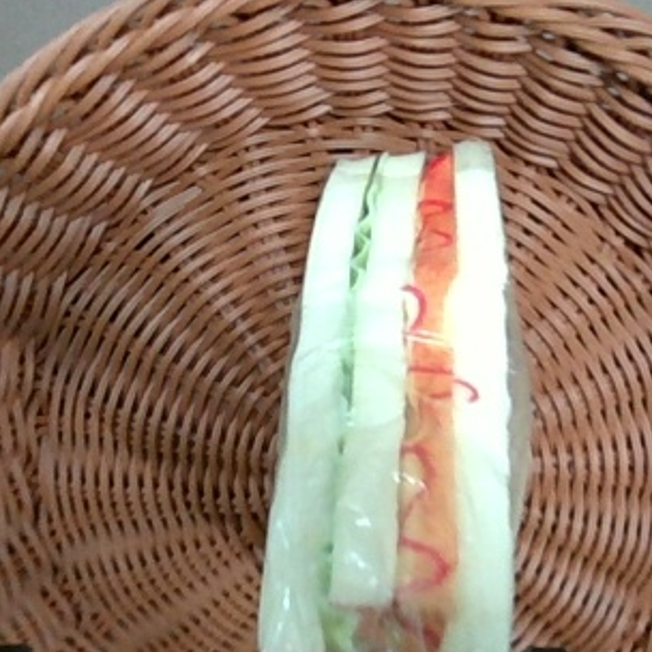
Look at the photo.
For my lab report, what is the width of the sandwich (metres)? Answer in JSON.
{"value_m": 0.050}
What distance is the round reddish-brown wicker basket from the camera at (metres)? Answer in JSON.
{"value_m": 0.270}
